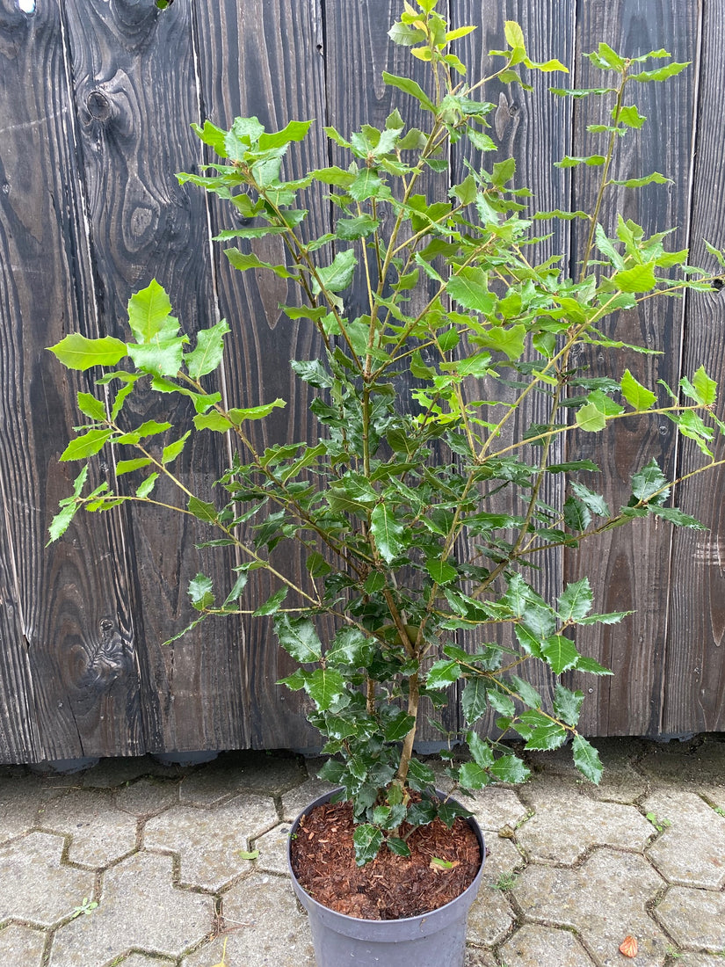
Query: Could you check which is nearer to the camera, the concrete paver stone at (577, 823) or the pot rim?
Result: The pot rim
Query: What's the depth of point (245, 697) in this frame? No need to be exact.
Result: Around 1.5 m
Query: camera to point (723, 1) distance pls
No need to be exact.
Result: Around 1.3 m
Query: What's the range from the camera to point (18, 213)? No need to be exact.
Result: Around 1.3 m
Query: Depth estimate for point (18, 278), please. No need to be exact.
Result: Around 1.3 m
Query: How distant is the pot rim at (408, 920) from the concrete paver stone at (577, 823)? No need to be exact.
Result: Around 0.5 m
